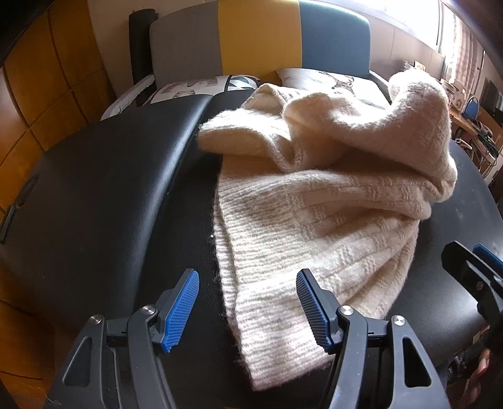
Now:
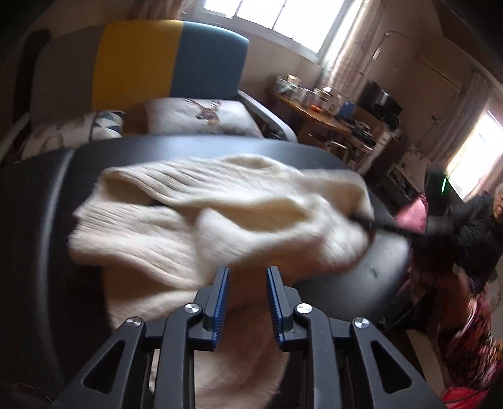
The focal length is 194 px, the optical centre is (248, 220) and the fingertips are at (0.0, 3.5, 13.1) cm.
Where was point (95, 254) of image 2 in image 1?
[224, 130]
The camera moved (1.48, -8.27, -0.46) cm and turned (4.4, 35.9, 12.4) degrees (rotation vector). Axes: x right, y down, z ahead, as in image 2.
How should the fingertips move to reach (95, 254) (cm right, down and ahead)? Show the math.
In image 1: (224, 130)
Lens distortion: too large to triangulate
Depth ≈ 13.9 cm
Right of the camera ≈ -14.5 cm
Down from the camera ≈ 3.3 cm
Offset = (right, down, depth) - fingertips = (-14.5, 3.3, 13.9) - (0.0, 3.5, 13.1) = (-14.5, -0.2, 0.8) cm
Between the fingers? no
